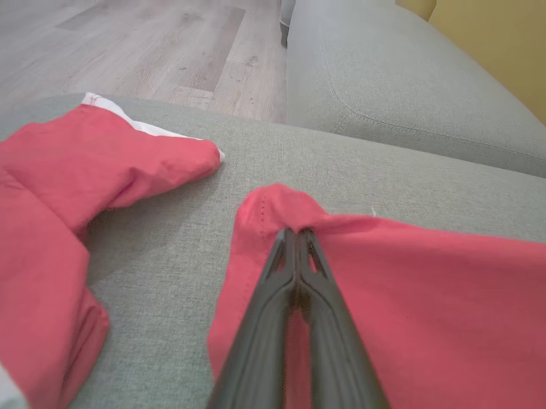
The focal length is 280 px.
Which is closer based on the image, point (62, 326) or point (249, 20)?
point (62, 326)

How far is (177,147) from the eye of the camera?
20.9 cm

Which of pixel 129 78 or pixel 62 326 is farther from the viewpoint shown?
pixel 129 78

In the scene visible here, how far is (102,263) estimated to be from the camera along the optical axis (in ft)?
0.541

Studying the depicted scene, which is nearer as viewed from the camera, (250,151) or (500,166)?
(250,151)

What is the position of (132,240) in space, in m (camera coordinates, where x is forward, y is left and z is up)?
(0.178, 0.087, -0.023)

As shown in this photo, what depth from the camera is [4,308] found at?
0.381ft

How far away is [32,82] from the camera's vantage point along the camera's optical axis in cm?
93.8

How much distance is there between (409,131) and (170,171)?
0.419m

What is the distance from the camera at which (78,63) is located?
106.2 cm

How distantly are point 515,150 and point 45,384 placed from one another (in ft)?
2.243

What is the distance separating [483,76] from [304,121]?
1.723ft

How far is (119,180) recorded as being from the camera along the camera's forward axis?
158 mm

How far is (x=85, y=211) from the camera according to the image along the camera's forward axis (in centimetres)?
15.0

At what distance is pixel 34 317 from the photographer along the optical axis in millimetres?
115

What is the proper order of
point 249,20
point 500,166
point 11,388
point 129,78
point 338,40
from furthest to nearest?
point 249,20, point 129,78, point 338,40, point 500,166, point 11,388

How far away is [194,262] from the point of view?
0.173 m

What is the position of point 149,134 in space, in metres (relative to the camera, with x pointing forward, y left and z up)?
(0.241, 0.102, 0.058)

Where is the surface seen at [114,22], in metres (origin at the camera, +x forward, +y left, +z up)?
(1.370, 0.749, 0.862)

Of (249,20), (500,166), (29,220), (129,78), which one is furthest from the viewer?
(249,20)

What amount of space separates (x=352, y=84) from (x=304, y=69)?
9.51 inches

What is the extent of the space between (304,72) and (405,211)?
1.854ft

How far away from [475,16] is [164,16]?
1480 millimetres
